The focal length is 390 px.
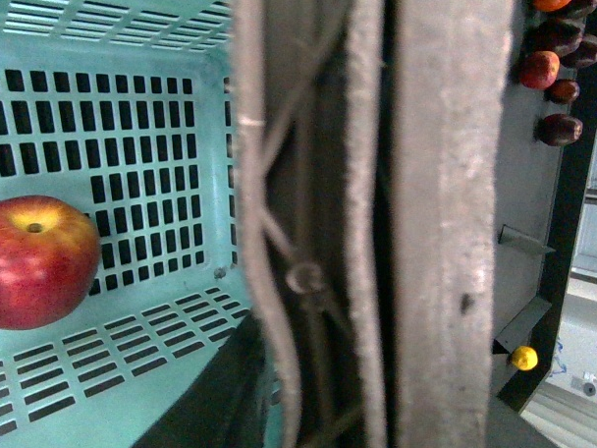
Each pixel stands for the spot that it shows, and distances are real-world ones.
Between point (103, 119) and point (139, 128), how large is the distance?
0.088 feet

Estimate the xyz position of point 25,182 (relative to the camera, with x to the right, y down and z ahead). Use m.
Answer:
(-0.181, -0.028, 0.254)

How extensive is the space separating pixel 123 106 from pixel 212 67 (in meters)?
0.082

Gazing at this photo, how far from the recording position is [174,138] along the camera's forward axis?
319mm

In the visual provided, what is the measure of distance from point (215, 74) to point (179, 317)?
0.200 metres

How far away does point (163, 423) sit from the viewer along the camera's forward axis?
0.196 feet

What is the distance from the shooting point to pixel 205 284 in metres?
0.341

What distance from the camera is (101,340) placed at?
268mm

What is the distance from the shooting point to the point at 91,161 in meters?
0.280

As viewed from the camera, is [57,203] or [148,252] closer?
[57,203]

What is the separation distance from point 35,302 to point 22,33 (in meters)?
0.163

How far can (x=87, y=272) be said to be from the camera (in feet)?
0.812

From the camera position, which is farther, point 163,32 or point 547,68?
point 547,68

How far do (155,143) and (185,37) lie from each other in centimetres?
8.3

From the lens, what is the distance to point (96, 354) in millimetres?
254

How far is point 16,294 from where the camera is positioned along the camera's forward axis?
0.211 meters

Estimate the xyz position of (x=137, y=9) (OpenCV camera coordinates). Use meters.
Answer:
(-0.096, -0.128, 0.231)

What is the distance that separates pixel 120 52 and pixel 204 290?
0.632 ft

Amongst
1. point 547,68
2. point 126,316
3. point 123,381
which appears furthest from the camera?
point 547,68

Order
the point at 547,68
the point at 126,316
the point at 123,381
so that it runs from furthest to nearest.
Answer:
1. the point at 547,68
2. the point at 126,316
3. the point at 123,381

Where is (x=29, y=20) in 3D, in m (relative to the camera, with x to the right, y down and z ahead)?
(-0.156, -0.118, 0.223)

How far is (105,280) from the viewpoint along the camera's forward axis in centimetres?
30.3
